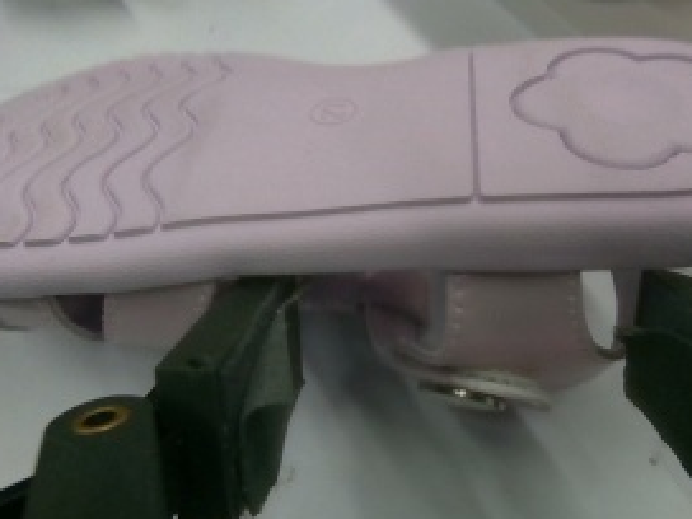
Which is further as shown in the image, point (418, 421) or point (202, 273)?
point (418, 421)

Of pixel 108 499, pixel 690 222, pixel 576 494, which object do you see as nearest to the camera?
pixel 108 499

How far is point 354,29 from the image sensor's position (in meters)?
0.22

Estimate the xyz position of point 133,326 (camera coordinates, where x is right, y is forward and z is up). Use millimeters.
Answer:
(-35, 98, -11)

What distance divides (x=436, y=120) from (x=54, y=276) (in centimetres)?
6.5

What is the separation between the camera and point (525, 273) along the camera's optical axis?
0.265 feet

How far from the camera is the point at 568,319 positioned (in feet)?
0.27

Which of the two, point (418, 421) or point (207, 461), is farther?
point (418, 421)

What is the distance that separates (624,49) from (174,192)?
0.262 feet

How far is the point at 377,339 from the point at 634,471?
2.93 inches

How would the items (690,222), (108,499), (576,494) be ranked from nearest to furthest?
(108,499)
(690,222)
(576,494)

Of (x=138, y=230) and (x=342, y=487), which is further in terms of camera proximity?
(x=342, y=487)

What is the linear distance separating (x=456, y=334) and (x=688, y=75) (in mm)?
57

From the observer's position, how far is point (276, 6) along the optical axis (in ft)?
0.74

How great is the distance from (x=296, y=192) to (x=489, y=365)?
0.155ft

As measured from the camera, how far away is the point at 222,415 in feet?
0.22

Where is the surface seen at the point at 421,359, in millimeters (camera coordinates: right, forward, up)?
(13, 94, -17)

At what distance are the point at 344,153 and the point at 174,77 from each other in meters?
0.06

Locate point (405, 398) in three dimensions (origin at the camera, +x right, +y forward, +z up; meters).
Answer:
(0.015, 0.134, -0.034)

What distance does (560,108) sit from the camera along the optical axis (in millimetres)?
85

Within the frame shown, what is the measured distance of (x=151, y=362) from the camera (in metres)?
0.14

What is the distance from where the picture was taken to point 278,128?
9.8 cm

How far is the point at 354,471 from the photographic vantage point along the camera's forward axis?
12.4 centimetres
